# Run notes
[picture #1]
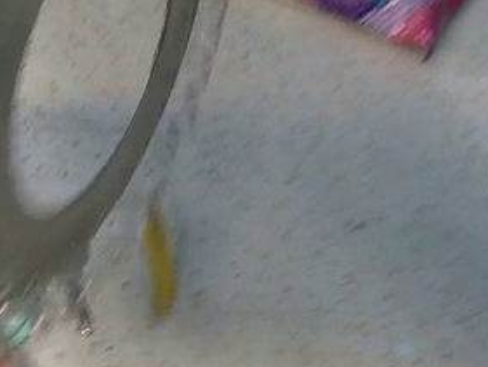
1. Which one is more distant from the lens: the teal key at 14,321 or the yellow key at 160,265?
the yellow key
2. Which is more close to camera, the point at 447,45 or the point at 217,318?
the point at 217,318
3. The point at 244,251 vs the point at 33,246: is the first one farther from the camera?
yes
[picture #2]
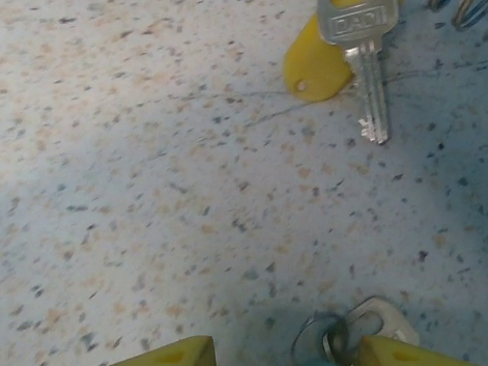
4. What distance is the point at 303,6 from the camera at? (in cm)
about 15 cm
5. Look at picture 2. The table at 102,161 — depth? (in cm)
about 14 cm
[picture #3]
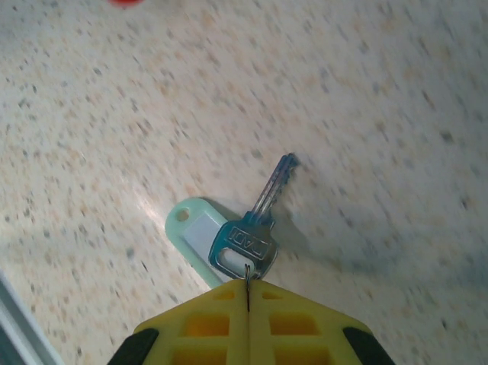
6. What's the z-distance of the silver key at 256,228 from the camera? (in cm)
about 12 cm
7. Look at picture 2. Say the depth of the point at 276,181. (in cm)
about 13 cm
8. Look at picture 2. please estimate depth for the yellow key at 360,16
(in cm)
about 11 cm
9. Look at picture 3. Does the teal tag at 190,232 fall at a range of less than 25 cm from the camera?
yes
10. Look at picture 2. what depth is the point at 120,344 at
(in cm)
about 12 cm
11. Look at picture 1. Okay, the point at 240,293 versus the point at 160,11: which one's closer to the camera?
the point at 240,293
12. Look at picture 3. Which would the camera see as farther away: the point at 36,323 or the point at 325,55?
the point at 36,323
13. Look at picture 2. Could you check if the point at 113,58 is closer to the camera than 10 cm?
no
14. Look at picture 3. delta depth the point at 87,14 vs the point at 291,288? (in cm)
about 3 cm
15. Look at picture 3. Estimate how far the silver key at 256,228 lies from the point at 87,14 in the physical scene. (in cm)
about 14 cm
